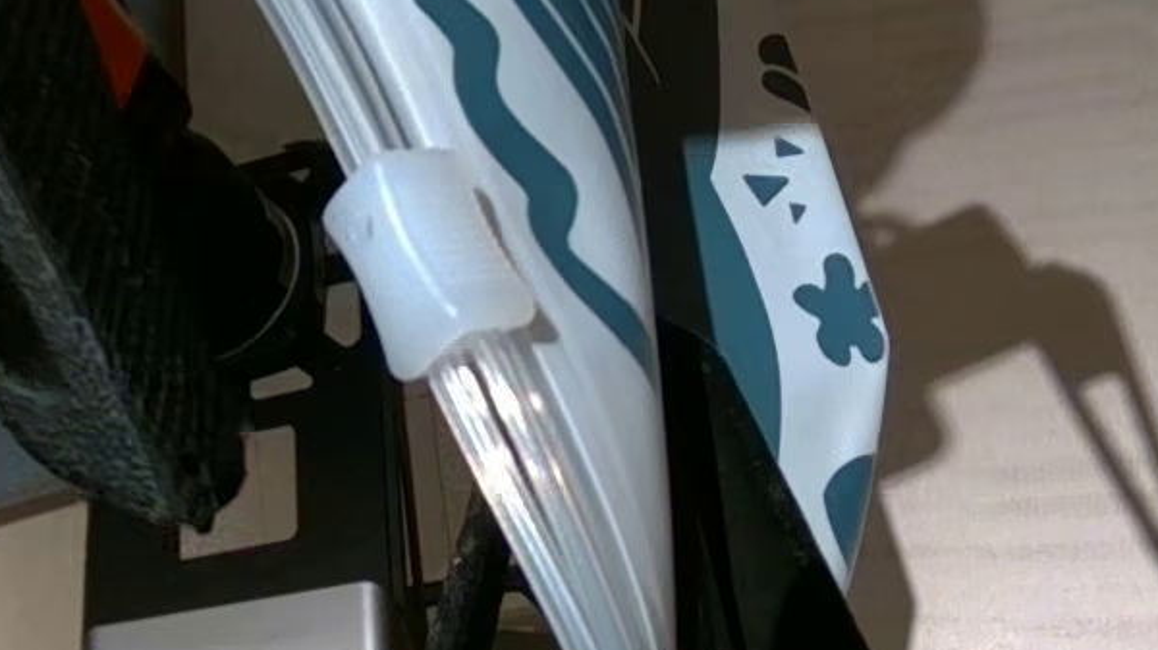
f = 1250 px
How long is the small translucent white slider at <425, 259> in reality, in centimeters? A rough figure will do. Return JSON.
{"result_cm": 1}

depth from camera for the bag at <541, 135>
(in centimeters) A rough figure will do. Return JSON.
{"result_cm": 8}

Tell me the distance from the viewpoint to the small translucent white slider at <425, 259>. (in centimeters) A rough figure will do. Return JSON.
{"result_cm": 7}

